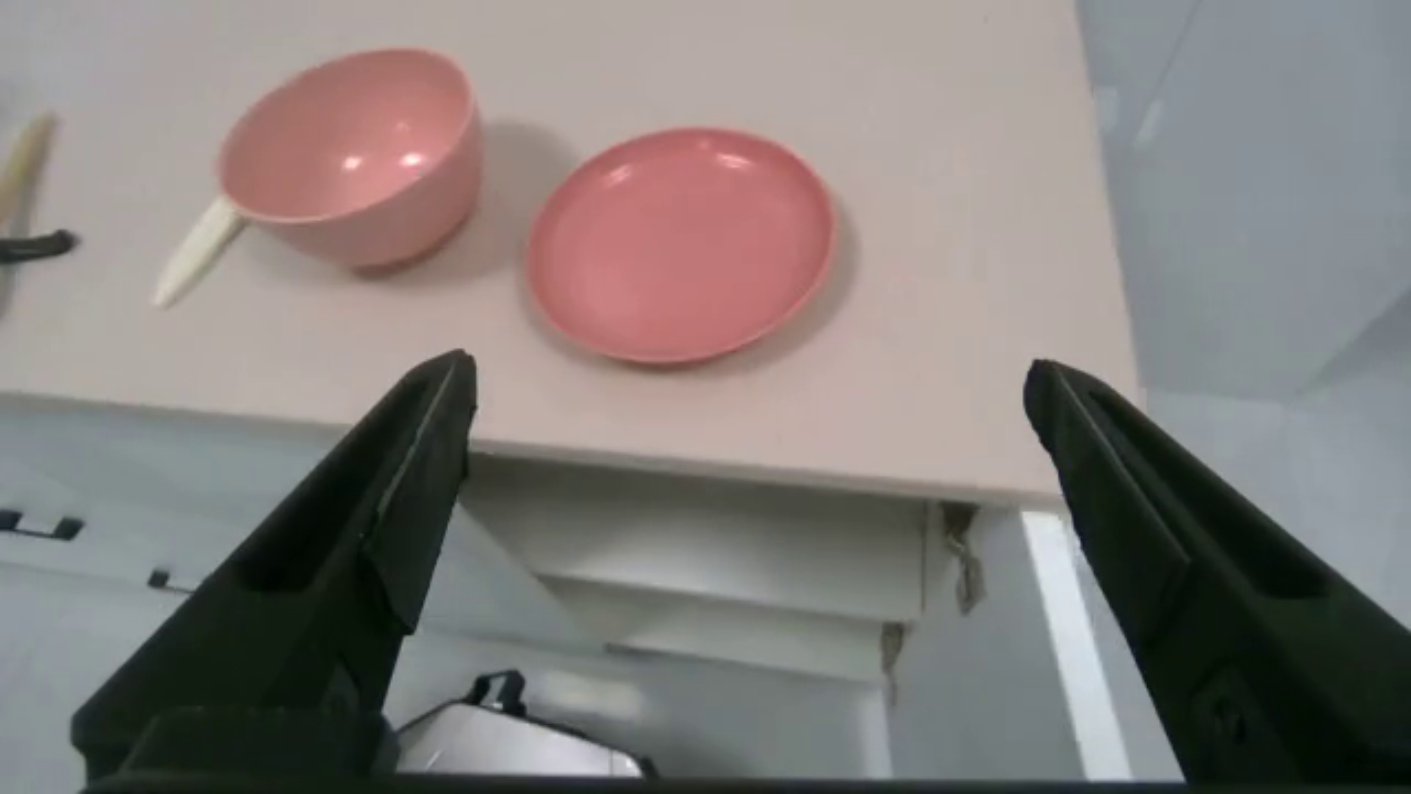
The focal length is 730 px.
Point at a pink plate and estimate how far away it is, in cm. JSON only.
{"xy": [684, 228], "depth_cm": 41.5}
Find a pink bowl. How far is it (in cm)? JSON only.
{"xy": [356, 151], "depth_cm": 45.1}
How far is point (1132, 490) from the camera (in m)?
0.093
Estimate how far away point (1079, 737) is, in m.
0.290
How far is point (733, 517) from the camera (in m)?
0.710
